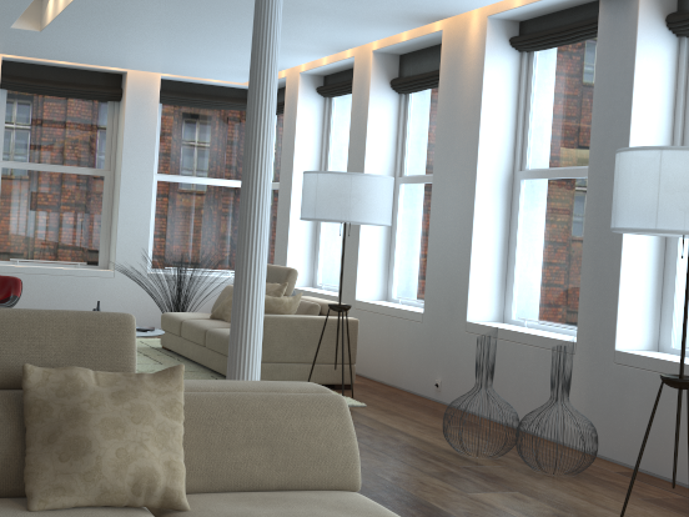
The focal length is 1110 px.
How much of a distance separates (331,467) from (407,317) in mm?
5606

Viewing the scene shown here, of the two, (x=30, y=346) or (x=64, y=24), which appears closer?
(x=30, y=346)

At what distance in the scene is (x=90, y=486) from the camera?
3.26 meters

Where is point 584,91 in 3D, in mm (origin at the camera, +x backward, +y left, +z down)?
(-7881, -1698, -1180)

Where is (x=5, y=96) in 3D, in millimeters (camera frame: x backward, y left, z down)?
(-12561, 3894, -1857)

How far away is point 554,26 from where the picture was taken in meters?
8.12

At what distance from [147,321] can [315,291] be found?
2.65 meters

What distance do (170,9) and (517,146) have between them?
2.99 metres

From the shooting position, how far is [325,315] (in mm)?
9228

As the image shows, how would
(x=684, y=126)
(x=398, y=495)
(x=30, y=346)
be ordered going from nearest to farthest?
(x=30, y=346), (x=398, y=495), (x=684, y=126)

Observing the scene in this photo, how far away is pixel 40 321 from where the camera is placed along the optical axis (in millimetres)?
3575

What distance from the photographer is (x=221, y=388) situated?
3.87 metres

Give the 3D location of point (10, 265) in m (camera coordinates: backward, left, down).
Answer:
(-12.41, 3.78, 0.08)

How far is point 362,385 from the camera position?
9.48 meters

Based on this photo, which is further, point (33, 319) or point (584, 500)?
point (584, 500)

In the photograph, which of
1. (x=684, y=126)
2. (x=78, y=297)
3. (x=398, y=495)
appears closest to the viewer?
(x=398, y=495)

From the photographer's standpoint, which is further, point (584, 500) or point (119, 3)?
point (119, 3)

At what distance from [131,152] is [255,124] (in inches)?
281

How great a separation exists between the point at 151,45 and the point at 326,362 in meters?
3.83

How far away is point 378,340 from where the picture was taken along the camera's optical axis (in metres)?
9.84

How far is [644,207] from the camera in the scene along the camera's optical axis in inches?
188

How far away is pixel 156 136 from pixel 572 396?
283 inches

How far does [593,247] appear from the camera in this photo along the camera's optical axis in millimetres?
7088
